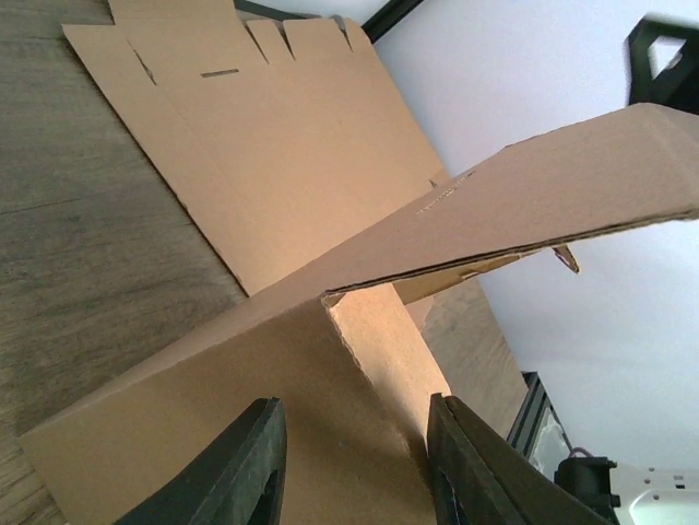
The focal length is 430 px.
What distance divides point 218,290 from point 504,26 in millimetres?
661

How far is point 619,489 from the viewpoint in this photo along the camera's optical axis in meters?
0.478

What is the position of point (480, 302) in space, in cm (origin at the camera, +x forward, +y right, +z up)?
(76.4, 22.5, -6.4)

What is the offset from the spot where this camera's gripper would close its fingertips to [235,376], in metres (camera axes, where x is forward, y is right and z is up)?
(0.024, -0.034, 0.004)

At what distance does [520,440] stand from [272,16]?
0.753m

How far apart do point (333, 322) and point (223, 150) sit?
0.384 meters

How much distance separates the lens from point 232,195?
423mm

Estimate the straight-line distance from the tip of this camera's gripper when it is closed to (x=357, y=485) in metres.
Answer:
0.021

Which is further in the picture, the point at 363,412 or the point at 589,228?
the point at 363,412

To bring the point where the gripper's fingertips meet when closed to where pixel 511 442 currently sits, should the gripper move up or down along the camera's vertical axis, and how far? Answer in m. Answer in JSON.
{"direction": "down", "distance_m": 0.243}

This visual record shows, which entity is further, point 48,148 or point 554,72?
point 554,72

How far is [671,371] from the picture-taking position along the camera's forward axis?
28.24 inches

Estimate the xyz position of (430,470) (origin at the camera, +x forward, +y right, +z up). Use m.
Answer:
(0.092, 0.017, -0.044)

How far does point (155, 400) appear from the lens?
145 mm

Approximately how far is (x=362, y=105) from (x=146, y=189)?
1.397 feet

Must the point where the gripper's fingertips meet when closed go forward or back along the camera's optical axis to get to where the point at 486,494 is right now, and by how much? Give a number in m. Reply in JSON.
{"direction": "back", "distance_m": 0.038}

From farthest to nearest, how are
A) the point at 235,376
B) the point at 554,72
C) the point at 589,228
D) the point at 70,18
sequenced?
1. the point at 554,72
2. the point at 70,18
3. the point at 235,376
4. the point at 589,228

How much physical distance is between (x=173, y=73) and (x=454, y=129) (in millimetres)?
537

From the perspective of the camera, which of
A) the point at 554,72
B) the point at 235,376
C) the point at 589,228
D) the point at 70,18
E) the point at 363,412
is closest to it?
the point at 589,228

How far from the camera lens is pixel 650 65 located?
0.238m

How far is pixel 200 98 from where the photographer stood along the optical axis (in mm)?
437

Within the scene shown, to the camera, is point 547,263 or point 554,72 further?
point 547,263

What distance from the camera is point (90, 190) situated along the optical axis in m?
0.322

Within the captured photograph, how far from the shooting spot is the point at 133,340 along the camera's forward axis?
1.011 feet

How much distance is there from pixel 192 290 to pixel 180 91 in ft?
0.677

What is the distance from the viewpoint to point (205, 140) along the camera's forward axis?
1.386ft

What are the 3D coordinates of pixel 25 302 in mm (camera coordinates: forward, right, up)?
(268, -208, -23)
